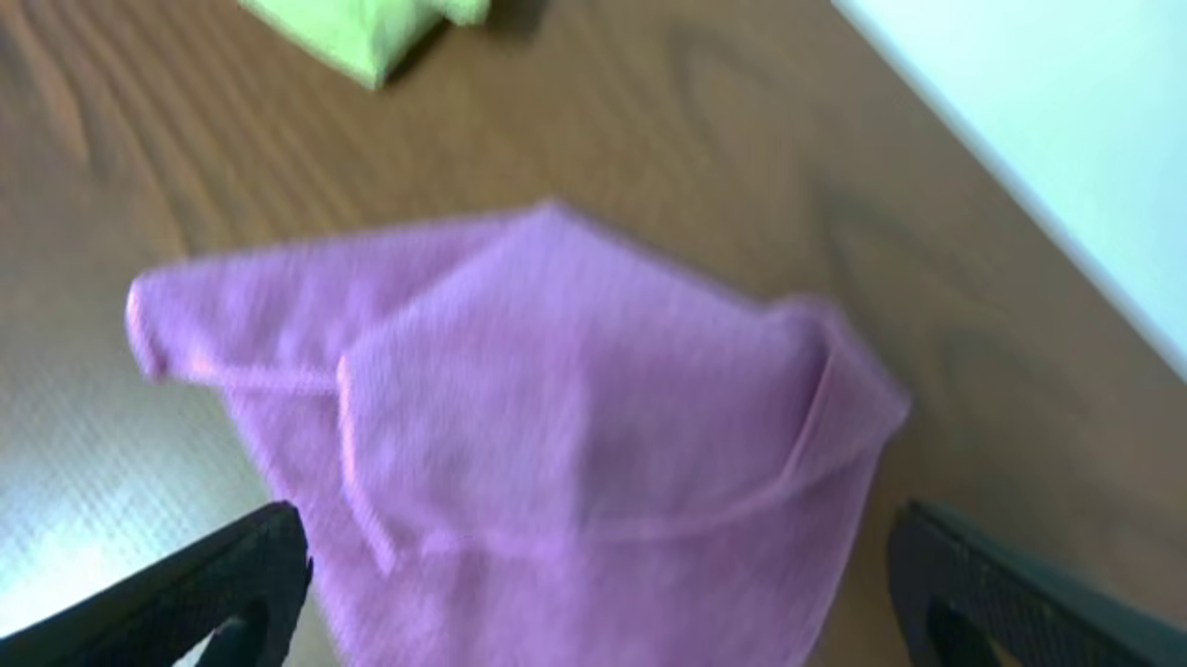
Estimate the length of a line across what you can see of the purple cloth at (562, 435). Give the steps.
Actual span: about 26.8 cm
Edges: (243, 435), (889, 435)
Span in the image = 889 - 243 = 646 px
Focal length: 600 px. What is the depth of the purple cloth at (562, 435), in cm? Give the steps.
Distance from the camera = focal length * actual span / span in the image = 600 * 26.8 / 646 = 24.9 cm
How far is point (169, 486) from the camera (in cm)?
21.1
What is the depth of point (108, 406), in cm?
21.3
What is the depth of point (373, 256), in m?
0.243
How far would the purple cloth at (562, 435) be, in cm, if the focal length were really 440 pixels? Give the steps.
Distance from the camera = focal length * actual span / span in the image = 440 * 26.8 / 646 = 18.3 cm
